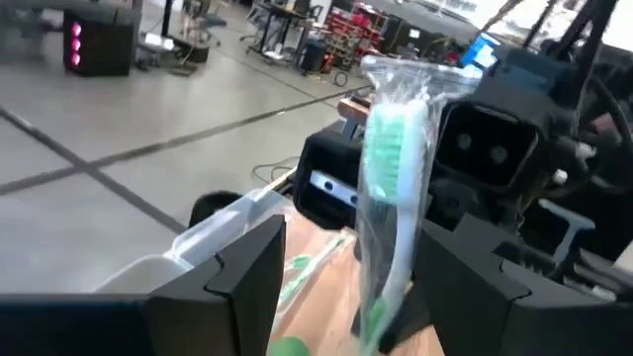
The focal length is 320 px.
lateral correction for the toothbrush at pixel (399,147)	Right: 14 mm.
